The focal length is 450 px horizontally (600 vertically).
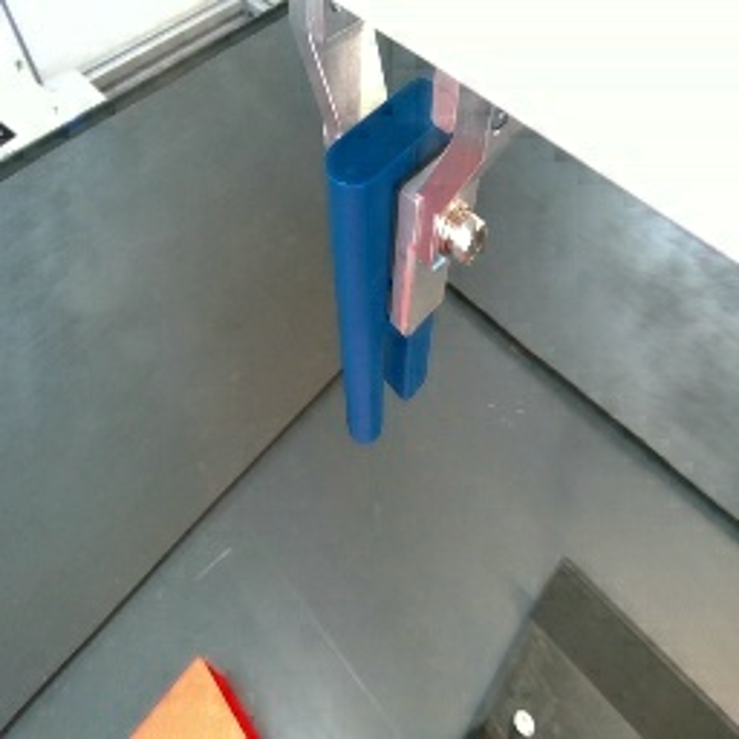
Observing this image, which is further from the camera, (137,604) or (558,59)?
(137,604)

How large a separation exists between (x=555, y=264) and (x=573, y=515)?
16.0 centimetres

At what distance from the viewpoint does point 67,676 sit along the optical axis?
0.981 feet

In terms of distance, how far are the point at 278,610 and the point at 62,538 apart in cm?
14.6

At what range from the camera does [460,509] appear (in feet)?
1.139

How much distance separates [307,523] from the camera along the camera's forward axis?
344 mm

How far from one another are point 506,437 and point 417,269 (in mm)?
281

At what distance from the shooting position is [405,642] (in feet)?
1.002

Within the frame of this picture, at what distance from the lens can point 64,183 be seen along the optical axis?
0.285m

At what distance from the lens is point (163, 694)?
0.293 m

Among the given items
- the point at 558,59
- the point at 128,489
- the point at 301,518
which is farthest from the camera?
the point at 301,518

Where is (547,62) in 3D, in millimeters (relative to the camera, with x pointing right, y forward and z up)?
(28, 68, 35)

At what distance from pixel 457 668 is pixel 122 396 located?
264 millimetres

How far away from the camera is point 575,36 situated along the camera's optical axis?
0.210ft

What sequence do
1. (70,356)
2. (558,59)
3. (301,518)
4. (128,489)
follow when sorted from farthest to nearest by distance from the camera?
(301,518) → (128,489) → (70,356) → (558,59)

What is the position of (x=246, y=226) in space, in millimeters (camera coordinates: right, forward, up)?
(-88, 349, 85)

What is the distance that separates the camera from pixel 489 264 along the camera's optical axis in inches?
16.55

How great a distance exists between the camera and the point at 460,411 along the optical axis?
1.267ft

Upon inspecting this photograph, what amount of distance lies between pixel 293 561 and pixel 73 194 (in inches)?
9.33

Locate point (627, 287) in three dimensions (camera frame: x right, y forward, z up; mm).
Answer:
(216, 362, 52)

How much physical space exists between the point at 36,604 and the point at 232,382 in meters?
0.164

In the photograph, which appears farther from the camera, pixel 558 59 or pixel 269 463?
pixel 269 463

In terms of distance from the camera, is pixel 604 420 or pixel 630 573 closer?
pixel 630 573
